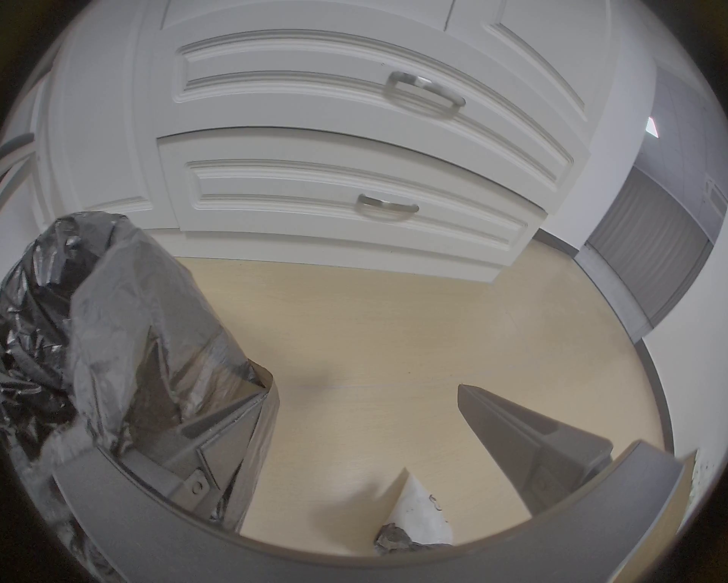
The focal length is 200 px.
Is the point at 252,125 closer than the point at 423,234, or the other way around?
the point at 252,125

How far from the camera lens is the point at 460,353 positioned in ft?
1.147

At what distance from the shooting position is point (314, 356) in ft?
0.951

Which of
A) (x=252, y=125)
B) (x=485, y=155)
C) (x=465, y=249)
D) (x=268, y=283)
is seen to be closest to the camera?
(x=252, y=125)

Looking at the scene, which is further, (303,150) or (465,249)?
(465,249)

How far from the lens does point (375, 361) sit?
1.003 feet

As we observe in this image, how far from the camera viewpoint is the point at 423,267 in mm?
463

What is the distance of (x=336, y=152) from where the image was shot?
0.248m

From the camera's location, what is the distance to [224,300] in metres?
0.312

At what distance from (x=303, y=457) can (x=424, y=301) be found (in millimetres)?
361

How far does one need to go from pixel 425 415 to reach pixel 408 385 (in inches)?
2.13

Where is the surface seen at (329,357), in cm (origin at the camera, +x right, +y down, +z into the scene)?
(-5.3, 10.2, 29.4)

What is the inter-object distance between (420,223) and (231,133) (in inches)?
13.81

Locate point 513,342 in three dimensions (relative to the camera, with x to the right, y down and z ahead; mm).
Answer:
(367, 124, 401)

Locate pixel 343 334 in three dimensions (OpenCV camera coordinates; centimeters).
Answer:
(-3.4, 7.3, 32.6)

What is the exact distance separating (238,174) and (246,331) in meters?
0.250

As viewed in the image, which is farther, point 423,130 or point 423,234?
point 423,234

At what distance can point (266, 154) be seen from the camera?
23.4cm

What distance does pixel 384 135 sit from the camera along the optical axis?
0.230 metres

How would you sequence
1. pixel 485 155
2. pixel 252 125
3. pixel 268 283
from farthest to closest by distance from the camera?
pixel 268 283 → pixel 485 155 → pixel 252 125

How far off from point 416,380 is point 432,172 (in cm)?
33.9

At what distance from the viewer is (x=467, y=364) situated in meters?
0.335

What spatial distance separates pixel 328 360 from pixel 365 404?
87 mm
